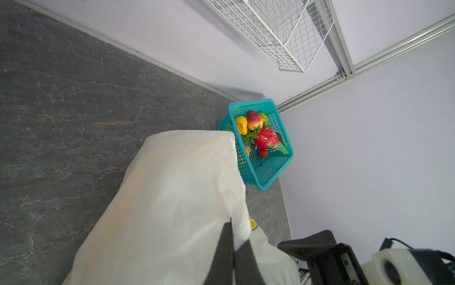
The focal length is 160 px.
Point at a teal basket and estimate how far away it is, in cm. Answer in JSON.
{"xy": [277, 159], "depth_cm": 68.4}
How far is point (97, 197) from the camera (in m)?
0.281
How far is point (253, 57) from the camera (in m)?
0.532
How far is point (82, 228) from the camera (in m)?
0.258
